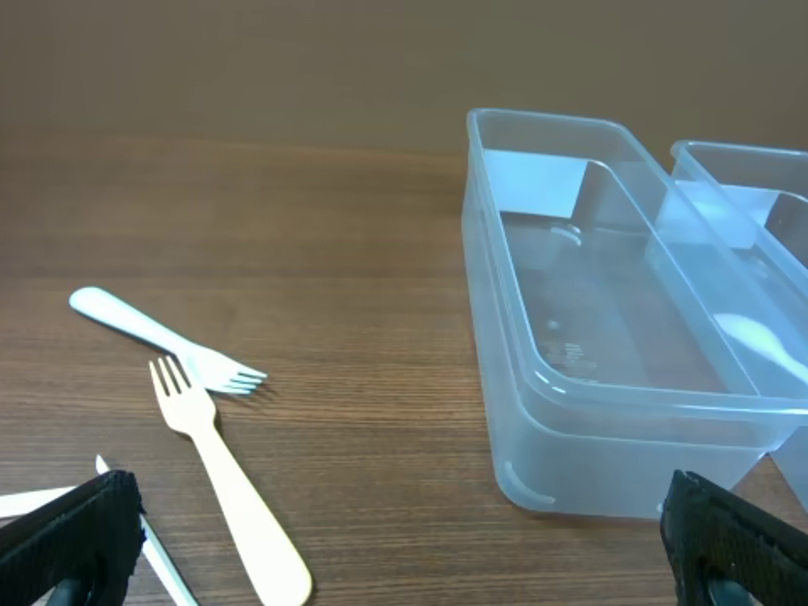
<question>Aligning with the cream fork at column 271, row 558. Lateral correction? Vertical correction?
A. 58 mm left, 134 mm up
B. 58 mm right, 134 mm down
C. 58 mm right, 134 mm up
D. 58 mm left, 134 mm down</question>
<answer>D.</answer>
<question>How far left or right should I steer the arm to line up with the white plastic fork at column 226, row 377?
A. 104 mm right
B. 104 mm left</question>
<answer>B.</answer>
<question>Depth reading at the cream fork at column 271, row 558?
A. 407 mm
B. 240 mm</question>
<answer>B.</answer>
